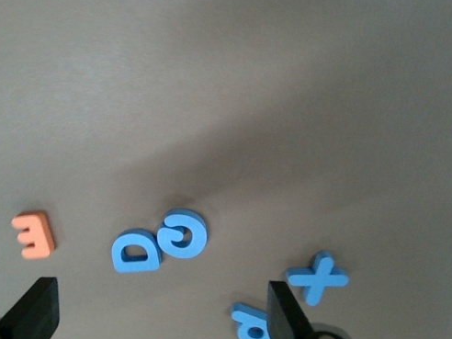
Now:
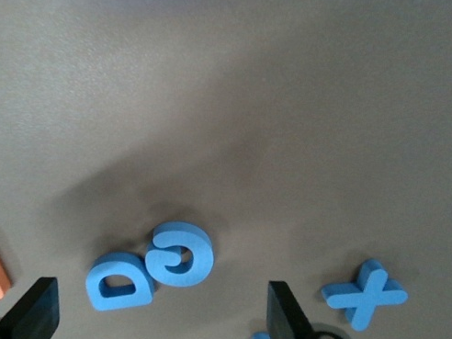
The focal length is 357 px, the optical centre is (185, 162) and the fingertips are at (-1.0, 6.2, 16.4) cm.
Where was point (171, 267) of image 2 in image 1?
[175, 242]
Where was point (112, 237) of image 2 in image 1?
[135, 216]
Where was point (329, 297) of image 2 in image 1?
[290, 276]
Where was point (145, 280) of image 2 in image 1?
[155, 251]
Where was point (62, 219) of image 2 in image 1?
[100, 199]
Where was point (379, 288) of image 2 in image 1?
[327, 272]
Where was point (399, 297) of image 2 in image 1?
[342, 280]
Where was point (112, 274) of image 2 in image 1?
[131, 244]
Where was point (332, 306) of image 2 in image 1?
[292, 283]
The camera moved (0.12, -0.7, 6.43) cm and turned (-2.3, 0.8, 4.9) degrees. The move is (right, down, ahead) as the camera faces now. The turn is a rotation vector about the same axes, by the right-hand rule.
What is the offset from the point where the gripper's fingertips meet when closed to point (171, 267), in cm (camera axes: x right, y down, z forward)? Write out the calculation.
In image 1: (175, 242)
Lens distortion: small
With the camera's turn undone = (175, 242) rotated by (2.3, -0.8, -4.9) degrees = (176, 228)
Disparity in y = 228 - 267 = -39 px
Pixels from centre = 228 - 162 = 66 px
Depth = (focal length * move down - pixels from centre * move ahead) / disparity = (357 * (-0.7) - 66 * 6.43) / (-39) = (-249.9 - 424.38) / (-39) = -674.28 / (-39) = 17.3 cm
Right of the camera = (x - centre x) * depth / focal length = (171 - 185) * 17.3 / 357 = -0.7 cm
Down from the camera = (y - centre y) * depth / focal length = (267 - 162) * 17.3 / 357 = 5.1 cm
Offset = (right, down, depth) - fingertips = (-0.7, 5.1, 17.3) - (-1.0, 6.2, 16.4) = (0.3, -1.1, 0.9) cm
Between the fingers? maybe
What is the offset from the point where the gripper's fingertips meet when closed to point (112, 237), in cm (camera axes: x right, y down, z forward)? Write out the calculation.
In image 1: (135, 216)
Lens distortion: small
With the camera's turn undone = (135, 216) rotated by (2.3, -0.8, -4.9) degrees = (134, 206)
Disparity in y = 206 - 237 = -31 px
Pixels from centre = 206 - 162 = 44 px
Depth = (focal length * move down - pixels from centre * move ahead) / disparity = (357 * (-0.7) - 44 * 6.43) / (-31) = (-249.9 - 282.92) / (-31) = -532.82 / (-31) = 17.2 cm
Right of the camera = (x - centre x) * depth / focal length = (112 - 185) * 17.2 / 357 = -3.5 cm
Down from the camera = (y - centre y) * depth / focal length = (237 - 162) * 17.2 / 357 = 3.6 cm
Offset = (right, down, depth) - fingertips = (-3.5, 3.6, 17.2) - (-1.0, 6.2, 16.4) = (-2.5, -2.6, 0.8) cm
Between the fingers? no
